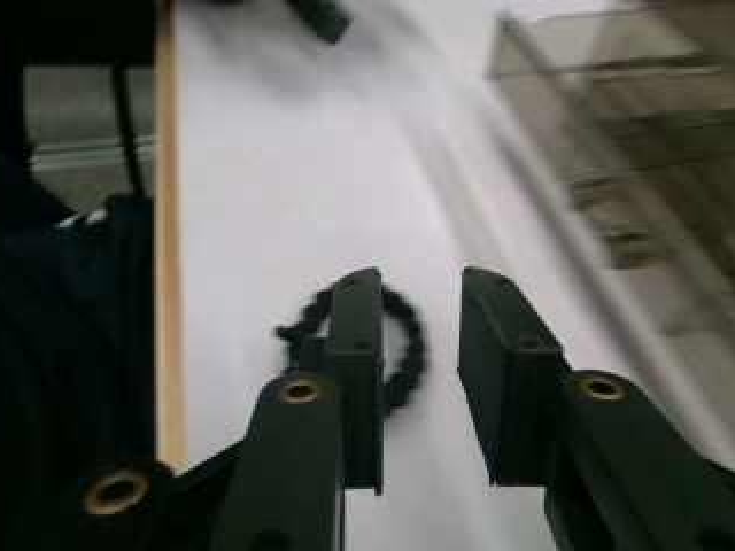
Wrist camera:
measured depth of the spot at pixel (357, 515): 14.3 cm.
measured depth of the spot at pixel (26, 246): 28.0 cm.
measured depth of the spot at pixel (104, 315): 25.6 cm.
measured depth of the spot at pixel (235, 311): 18.4 cm.
